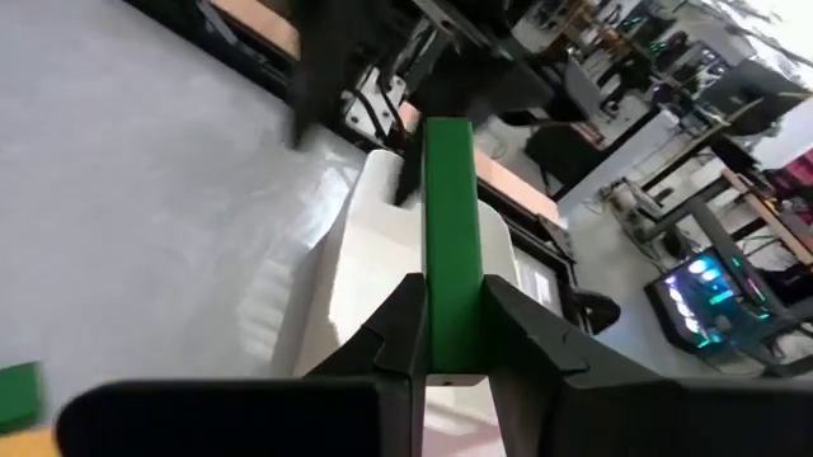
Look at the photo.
Input: So how far away from us is the green bar @ (452, 264) in this picture?
A. 5 cm
B. 3 cm
C. 10 cm
Output: C. 10 cm
